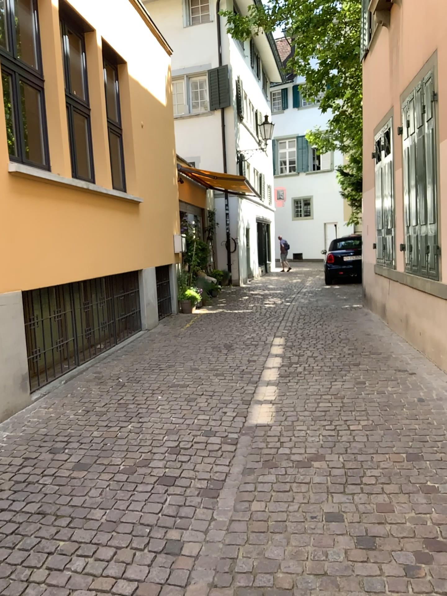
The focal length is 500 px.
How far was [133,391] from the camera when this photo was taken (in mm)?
4652

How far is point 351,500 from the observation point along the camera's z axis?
8.68ft

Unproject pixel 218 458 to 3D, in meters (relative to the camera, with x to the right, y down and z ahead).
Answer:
(-0.04, 1.06, 3.27)

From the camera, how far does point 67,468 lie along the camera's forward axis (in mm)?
3166

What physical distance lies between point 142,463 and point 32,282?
2.12 m

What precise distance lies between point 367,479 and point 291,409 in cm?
127

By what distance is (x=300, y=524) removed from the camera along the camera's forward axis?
2.48 metres

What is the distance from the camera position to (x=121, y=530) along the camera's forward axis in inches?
97.9

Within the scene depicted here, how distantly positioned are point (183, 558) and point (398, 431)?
187 centimetres

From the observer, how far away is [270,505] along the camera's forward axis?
267 cm

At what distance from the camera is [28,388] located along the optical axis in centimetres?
440

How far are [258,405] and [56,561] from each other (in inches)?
88.7

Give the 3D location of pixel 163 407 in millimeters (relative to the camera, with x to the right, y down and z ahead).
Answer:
(-520, 941, 4227)

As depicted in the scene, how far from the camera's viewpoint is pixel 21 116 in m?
4.30

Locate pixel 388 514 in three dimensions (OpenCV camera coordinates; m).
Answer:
(0.82, 1.09, 2.50)

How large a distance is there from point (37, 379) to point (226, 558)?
10.5ft

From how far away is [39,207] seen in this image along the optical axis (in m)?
4.55
